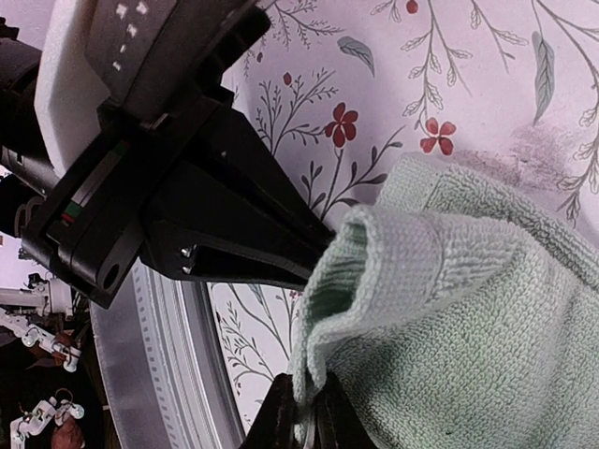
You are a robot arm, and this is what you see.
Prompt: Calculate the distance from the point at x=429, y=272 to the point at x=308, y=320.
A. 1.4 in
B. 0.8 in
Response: A.

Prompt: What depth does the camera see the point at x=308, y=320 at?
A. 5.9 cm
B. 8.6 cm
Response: B.

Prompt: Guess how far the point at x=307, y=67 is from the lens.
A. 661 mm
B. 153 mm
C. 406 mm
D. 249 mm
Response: B.

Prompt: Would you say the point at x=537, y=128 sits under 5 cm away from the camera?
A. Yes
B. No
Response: B.

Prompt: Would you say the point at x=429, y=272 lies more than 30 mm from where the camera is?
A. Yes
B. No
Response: A.

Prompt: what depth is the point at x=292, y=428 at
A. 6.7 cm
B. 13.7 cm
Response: A.

